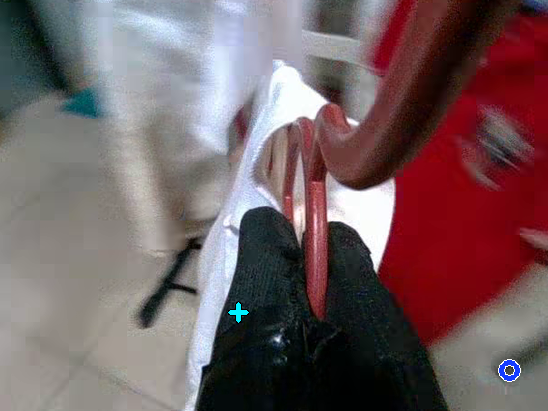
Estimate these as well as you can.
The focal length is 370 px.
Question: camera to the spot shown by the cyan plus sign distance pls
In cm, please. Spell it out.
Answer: six centimetres

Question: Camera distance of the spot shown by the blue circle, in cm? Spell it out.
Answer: eighty-three centimetres

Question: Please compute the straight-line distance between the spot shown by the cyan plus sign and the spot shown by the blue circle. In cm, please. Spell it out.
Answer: one hundred one centimetres

